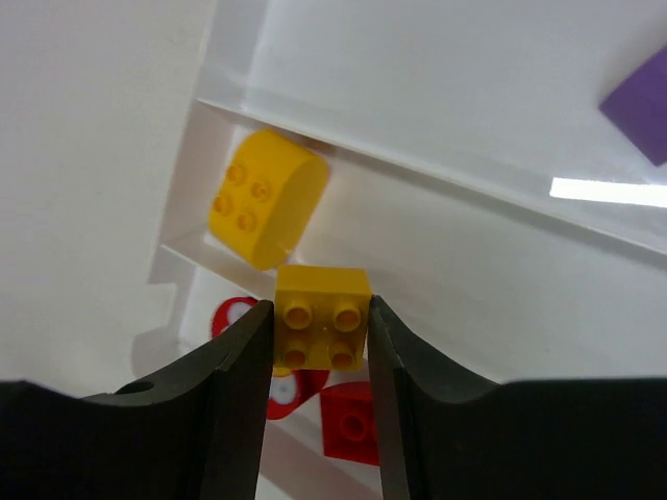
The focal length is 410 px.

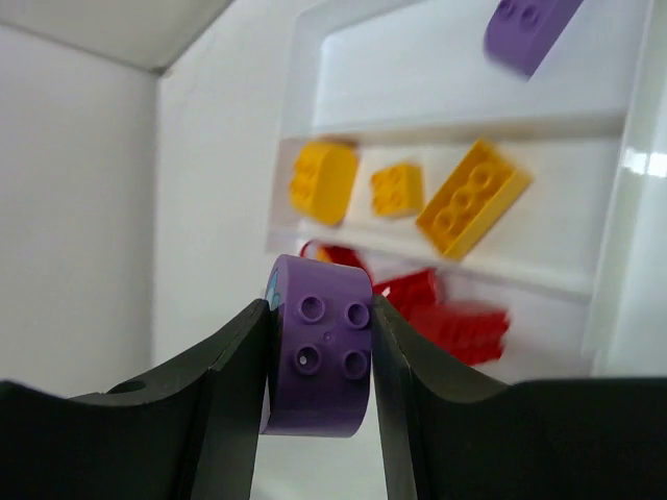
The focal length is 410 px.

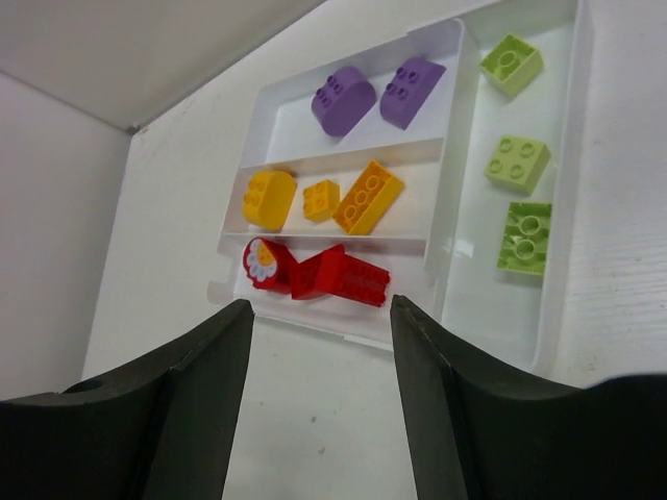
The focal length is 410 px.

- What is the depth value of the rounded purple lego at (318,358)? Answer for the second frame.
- 12.6 cm or so.
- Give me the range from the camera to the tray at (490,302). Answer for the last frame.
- Depth: 28.7 cm.
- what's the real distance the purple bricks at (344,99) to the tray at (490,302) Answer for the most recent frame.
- About 22.8 cm apart.
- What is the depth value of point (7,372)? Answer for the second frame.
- It's 60.8 cm away.
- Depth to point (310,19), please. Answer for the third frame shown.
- I'd estimate 52.5 cm.
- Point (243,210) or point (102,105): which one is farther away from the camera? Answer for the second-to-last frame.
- Point (102,105) is the farther one.
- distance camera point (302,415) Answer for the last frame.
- Point (302,415) sits about 37.1 cm away.
